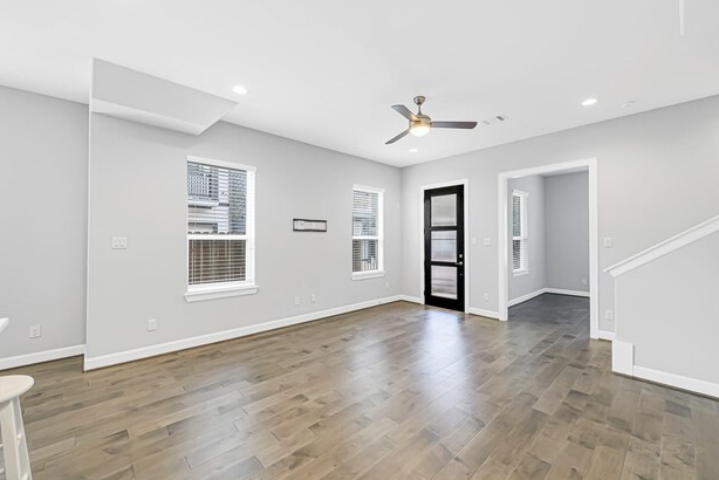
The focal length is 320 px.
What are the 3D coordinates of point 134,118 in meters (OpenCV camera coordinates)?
(-2.45, -1.32, 3.43)

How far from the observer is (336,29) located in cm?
237

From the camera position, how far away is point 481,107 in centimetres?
372

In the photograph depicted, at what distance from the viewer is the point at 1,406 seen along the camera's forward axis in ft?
4.61

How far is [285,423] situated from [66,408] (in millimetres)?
1814

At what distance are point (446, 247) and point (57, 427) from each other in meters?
5.53

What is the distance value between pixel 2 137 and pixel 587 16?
5377mm

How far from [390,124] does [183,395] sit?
3828 mm

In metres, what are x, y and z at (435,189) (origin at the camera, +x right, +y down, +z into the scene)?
(1.50, -1.02, 6.23)

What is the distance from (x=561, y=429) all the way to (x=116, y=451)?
9.78 feet

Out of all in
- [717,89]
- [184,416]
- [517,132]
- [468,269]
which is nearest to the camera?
[184,416]

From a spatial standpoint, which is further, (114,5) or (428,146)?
(428,146)

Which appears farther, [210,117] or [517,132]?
[517,132]

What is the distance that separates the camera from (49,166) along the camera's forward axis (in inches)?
137

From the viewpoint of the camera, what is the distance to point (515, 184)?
6.56 metres

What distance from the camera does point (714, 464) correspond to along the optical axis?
6.15 ft

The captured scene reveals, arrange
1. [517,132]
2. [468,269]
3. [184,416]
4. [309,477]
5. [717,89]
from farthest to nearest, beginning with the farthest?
[468,269] > [517,132] > [717,89] > [184,416] > [309,477]

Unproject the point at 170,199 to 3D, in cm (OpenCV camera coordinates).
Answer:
(-227, -49, 379)

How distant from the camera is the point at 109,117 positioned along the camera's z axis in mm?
3375

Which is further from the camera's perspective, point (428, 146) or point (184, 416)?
point (428, 146)

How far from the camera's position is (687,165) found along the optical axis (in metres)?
3.59

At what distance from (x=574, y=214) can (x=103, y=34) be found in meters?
8.43

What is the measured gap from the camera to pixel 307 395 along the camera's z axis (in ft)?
9.01
